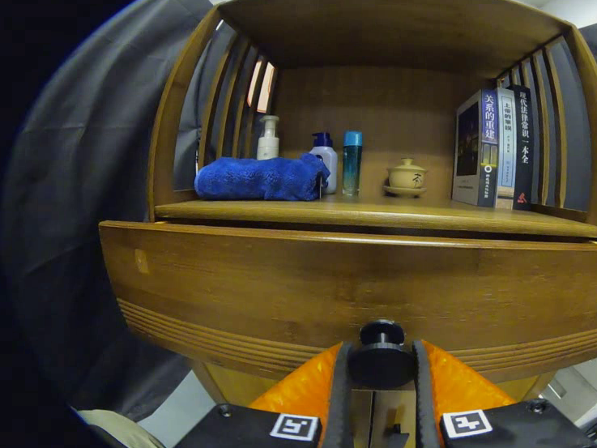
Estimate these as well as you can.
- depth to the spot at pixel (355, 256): 0.144 m
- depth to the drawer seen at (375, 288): 0.143 m
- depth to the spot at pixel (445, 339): 0.133 m
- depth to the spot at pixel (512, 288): 0.116 m
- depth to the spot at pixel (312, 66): 0.553 m
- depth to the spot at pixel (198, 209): 0.282 m
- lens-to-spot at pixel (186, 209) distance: 0.286 m
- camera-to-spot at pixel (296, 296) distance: 0.159 m
